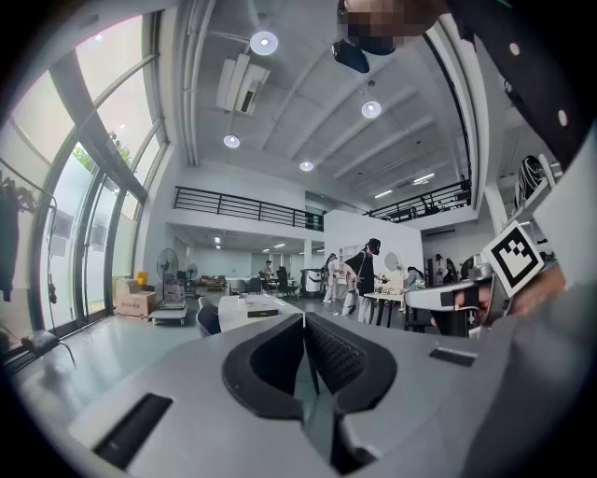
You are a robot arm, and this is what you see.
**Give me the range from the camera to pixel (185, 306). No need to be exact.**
8 ft.

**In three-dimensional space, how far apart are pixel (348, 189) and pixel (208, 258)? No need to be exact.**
29 ft.

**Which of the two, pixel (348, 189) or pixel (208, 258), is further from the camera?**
Pixel (348, 189).

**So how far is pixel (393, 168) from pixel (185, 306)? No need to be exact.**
31 ft.

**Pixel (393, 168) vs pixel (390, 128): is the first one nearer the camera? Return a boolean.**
False

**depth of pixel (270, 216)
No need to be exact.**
18 ft.

